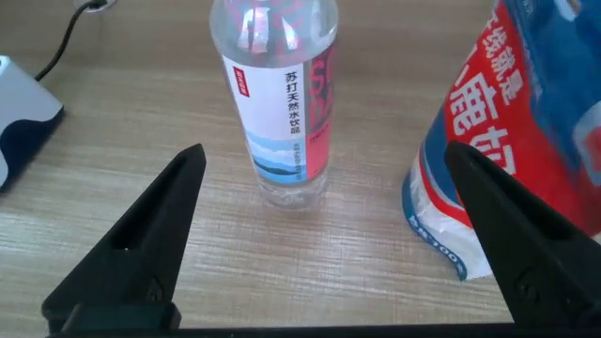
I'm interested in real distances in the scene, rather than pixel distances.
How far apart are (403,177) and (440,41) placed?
0.187 meters

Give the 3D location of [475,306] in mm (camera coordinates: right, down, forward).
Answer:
(121, 94, 208)

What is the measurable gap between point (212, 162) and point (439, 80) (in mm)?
240

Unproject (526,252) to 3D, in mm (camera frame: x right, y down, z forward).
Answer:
(57, 21, 76)

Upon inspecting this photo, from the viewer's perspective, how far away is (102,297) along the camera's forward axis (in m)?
0.063

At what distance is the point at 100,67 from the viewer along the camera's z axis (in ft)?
1.152

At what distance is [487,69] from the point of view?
0.525ft

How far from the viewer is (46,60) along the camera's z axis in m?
0.363

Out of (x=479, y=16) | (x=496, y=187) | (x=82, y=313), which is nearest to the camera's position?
(x=82, y=313)

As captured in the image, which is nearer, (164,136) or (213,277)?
(213,277)

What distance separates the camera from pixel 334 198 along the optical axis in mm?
253

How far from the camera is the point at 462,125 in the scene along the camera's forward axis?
0.172 m

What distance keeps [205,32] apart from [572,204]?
38.4 centimetres

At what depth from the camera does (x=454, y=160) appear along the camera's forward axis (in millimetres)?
111

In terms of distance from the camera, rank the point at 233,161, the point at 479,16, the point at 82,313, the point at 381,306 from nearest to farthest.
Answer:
the point at 82,313 → the point at 381,306 → the point at 233,161 → the point at 479,16

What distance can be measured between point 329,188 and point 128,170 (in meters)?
0.179

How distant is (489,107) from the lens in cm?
15.5

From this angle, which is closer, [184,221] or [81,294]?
[81,294]

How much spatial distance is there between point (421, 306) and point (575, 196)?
13.9 cm

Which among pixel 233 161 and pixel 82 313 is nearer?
pixel 82 313

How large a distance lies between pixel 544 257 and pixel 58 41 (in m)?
0.504

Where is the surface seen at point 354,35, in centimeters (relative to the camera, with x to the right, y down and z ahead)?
(6.6, -15.4, 35.9)

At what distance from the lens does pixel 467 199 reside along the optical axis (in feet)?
0.341
